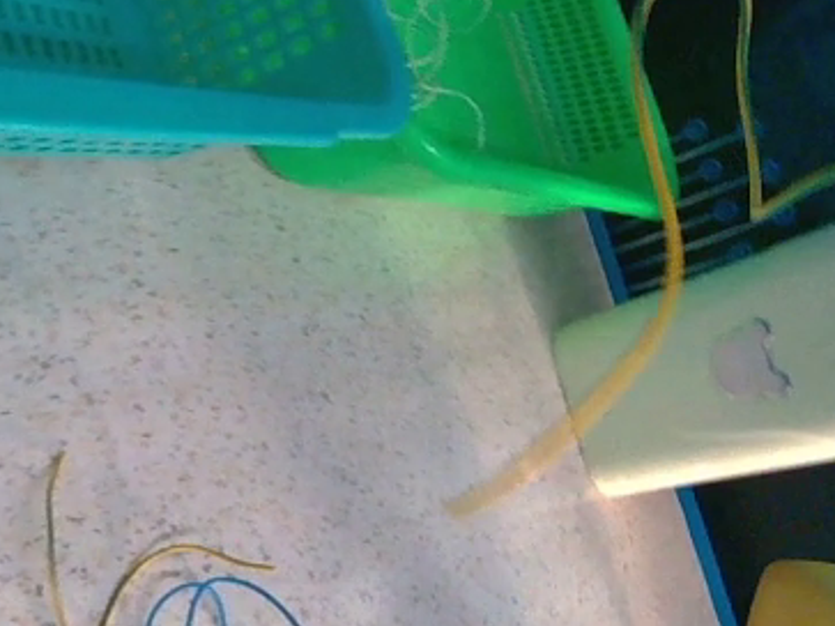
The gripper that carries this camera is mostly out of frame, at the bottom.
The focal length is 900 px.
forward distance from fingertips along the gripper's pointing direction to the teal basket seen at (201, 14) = 325 mm.
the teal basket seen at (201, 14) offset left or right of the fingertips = Left: 45 mm.
